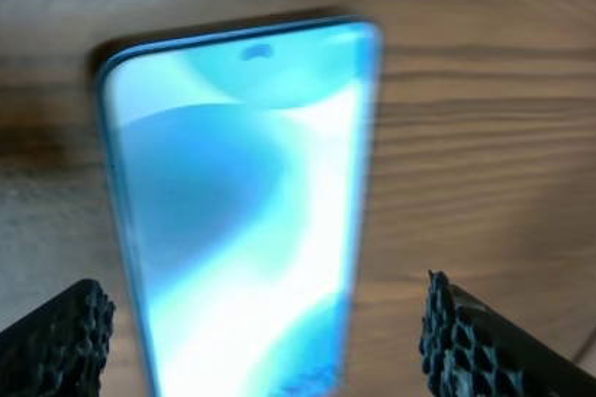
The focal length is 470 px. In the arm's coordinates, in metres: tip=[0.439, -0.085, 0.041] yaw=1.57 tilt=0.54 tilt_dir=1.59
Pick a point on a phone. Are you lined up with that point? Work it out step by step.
Phone: at (235, 100)
Where the gripper would land: (196, 214)
Gap right in the image ≈ 0.012 m
Gap up in the image ≈ 0.030 m
Image right, in the arm's axes = (cos(yaw), sin(yaw)) = (cos(1.57), sin(1.57)) = (0.001, 1.000)
Image up, in the arm's axes = (-sin(yaw), cos(yaw)) = (-1.000, 0.001)
Move = gap right × image right + gap up × image up = 0.012 × (0.001, 1.000) + 0.030 × (-1.000, 0.001) = (-0.030, 0.012) m
Goal = tip + move = (0.439, -0.085) + (-0.030, 0.012) = (0.409, -0.073) m
Length of the move = √((-0.030)² + 0.012²) = 0.032 m
Lined up (within 0.02 m)? 0.032 ≥ 0.02, so no
